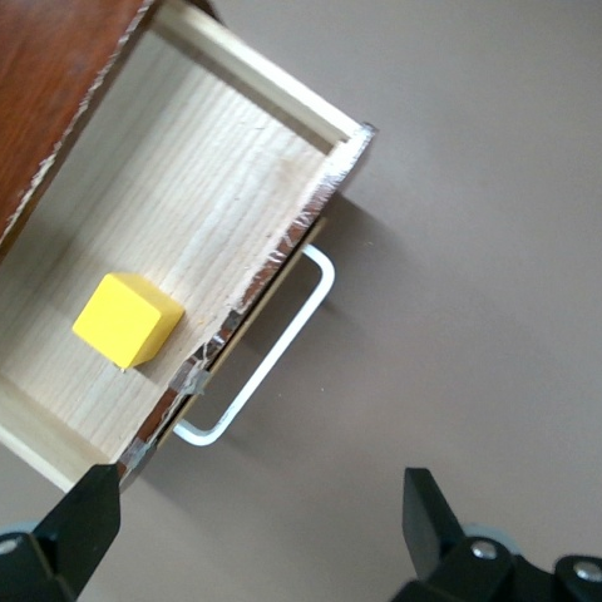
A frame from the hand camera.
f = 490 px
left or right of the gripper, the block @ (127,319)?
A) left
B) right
A) left
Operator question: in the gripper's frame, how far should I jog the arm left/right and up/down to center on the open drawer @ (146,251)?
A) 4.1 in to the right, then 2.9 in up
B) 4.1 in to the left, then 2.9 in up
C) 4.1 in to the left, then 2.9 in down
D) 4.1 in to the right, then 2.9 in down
B) 4.1 in to the left, then 2.9 in up
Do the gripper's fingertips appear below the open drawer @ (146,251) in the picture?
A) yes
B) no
A) yes
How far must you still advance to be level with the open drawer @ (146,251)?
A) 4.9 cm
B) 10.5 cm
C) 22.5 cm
C) 22.5 cm
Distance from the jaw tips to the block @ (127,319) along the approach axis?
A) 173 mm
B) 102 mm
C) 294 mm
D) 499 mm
A) 173 mm
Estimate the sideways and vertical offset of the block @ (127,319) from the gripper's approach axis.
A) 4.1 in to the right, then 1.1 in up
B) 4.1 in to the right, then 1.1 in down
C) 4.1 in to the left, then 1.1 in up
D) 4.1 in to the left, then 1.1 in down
C) 4.1 in to the left, then 1.1 in up
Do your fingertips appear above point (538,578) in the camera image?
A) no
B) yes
B) yes
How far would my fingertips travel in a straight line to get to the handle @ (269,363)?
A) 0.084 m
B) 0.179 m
B) 0.179 m
